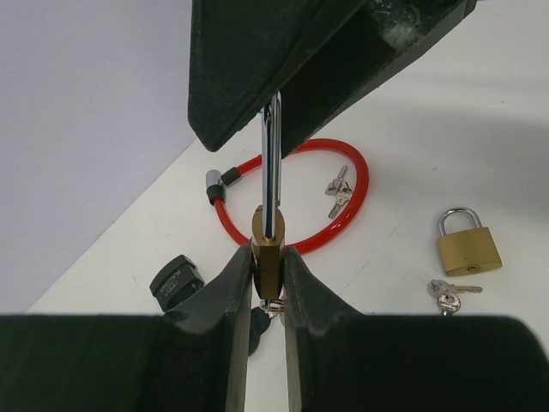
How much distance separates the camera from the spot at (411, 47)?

~10.4 cm

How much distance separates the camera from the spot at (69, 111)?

~51.4 cm

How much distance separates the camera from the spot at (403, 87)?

~40.6 cm

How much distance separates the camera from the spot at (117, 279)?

~49.5 cm

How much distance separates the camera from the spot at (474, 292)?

~23.4 cm

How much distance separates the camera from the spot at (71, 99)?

~51.0 cm

